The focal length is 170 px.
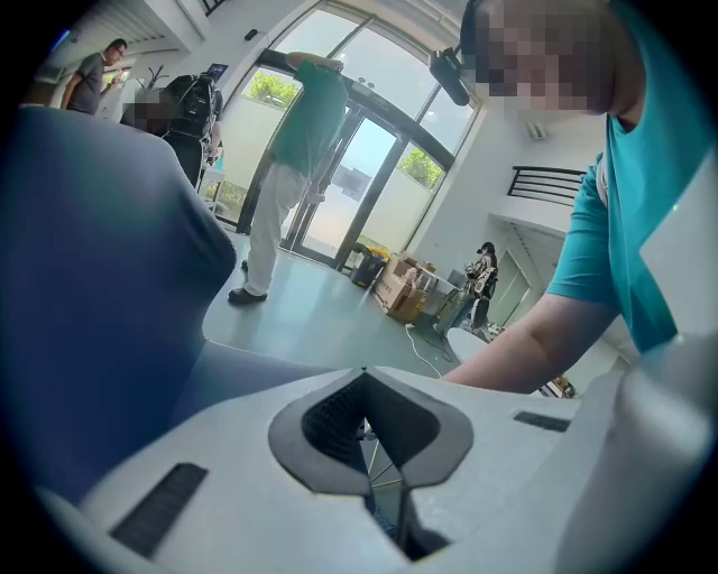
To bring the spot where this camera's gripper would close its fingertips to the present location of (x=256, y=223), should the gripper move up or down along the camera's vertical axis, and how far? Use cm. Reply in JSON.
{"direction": "up", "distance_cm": 45.1}

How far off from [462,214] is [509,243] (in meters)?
1.808

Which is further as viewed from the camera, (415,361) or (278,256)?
(278,256)

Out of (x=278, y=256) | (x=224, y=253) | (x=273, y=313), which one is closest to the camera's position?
(x=224, y=253)

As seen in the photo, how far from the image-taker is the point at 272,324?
43.66 inches

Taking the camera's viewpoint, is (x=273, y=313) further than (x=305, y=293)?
No

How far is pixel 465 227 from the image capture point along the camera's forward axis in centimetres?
267.2

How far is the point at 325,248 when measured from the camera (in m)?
2.610

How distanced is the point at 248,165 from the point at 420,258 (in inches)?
117.68

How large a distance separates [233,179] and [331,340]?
8.236 feet

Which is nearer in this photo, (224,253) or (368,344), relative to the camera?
(224,253)

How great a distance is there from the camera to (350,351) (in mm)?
1296

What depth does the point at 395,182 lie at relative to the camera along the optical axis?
7.919 ft

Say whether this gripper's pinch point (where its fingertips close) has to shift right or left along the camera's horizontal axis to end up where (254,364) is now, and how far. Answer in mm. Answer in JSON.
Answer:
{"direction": "left", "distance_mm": 266}

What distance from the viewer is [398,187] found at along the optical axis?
8.075 ft

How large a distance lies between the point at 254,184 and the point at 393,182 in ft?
6.740

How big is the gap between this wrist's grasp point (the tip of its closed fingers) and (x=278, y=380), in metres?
0.361

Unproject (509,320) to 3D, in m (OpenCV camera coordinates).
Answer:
(5.197, 1.248, 4.682)

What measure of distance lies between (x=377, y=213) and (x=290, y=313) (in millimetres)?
2028

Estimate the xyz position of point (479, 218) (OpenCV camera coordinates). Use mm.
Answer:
(2221, -1237, 2649)

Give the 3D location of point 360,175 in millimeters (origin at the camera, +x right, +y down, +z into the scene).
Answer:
(7, -1614, 2248)

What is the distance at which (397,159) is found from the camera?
2220 mm

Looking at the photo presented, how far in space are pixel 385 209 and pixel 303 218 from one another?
1277mm

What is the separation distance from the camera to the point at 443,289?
2912 millimetres

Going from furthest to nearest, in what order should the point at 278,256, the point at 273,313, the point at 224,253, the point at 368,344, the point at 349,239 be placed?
1. the point at 349,239
2. the point at 278,256
3. the point at 368,344
4. the point at 273,313
5. the point at 224,253

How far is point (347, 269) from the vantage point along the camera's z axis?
9.216 ft

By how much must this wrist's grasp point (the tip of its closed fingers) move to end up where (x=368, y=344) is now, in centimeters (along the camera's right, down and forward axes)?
(6.7, 49.4, 136.3)
